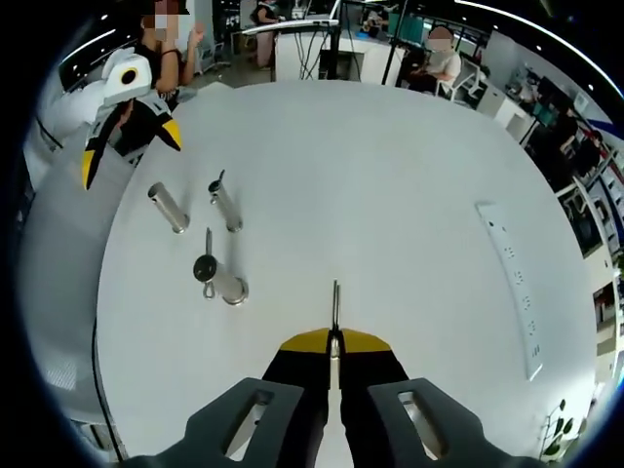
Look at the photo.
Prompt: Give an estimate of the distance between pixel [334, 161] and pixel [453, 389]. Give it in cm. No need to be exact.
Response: distance from pixel [334, 161] to pixel [453, 389] is roughly 31 cm

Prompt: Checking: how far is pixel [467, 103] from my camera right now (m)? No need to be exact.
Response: Pixel [467, 103] appears at a camera distance of 2.07 m.

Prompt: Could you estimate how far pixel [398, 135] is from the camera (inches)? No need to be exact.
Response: From where the picture was taken, pixel [398, 135] is about 13 in away.

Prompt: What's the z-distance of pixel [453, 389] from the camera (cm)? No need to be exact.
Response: Measured from the camera, pixel [453, 389] is 14 cm away.

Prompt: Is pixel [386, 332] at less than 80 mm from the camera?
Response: no

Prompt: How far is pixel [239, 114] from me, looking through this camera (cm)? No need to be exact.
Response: The range from the camera to pixel [239, 114] is 32 cm.

